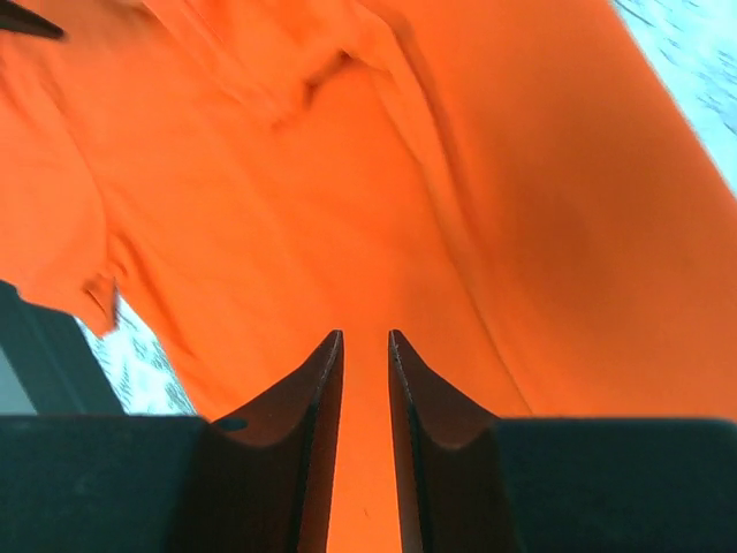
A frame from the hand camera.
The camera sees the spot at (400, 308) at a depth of 236 millimeters.
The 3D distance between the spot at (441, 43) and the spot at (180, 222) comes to 188 millimeters.
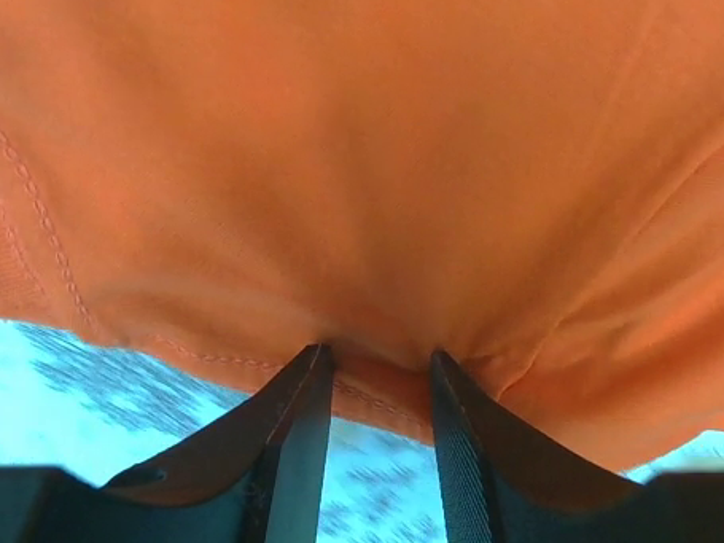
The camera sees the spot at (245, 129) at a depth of 121 millimeters.
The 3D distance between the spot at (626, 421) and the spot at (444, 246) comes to 59 millimeters.
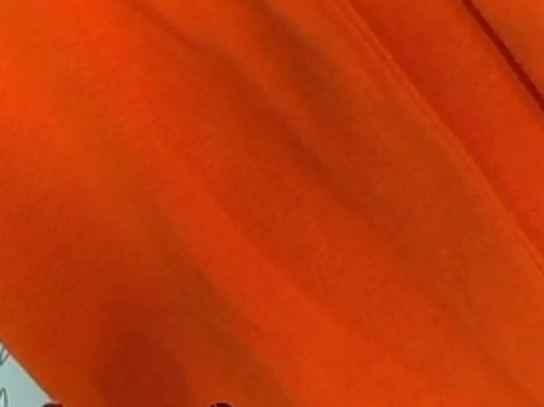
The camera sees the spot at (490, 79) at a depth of 150 millimeters.
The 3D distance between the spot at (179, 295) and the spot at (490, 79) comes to 70 millimeters.
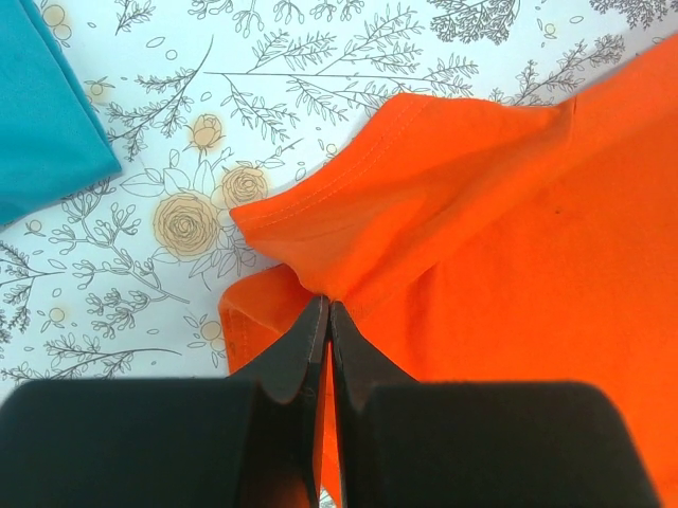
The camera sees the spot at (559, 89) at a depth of 244 millimeters.
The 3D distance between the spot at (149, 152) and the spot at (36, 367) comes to 149 millimeters.
